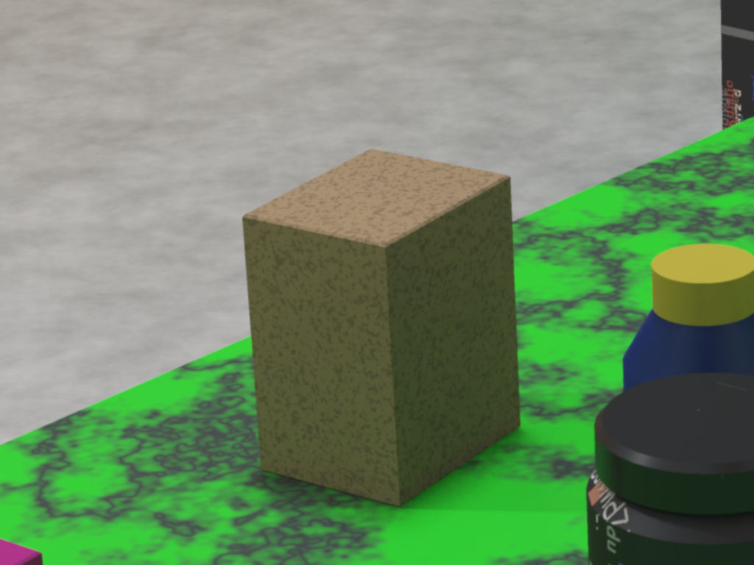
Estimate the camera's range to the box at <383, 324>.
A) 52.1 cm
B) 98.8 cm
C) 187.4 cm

B) 98.8 cm

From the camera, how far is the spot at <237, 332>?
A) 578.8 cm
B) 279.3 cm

B) 279.3 cm

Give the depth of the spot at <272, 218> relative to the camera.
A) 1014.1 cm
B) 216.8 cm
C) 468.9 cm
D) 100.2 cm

D) 100.2 cm

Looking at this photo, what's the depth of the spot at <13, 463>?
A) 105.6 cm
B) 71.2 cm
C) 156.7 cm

A) 105.6 cm

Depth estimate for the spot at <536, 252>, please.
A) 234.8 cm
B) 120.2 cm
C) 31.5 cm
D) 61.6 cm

B) 120.2 cm

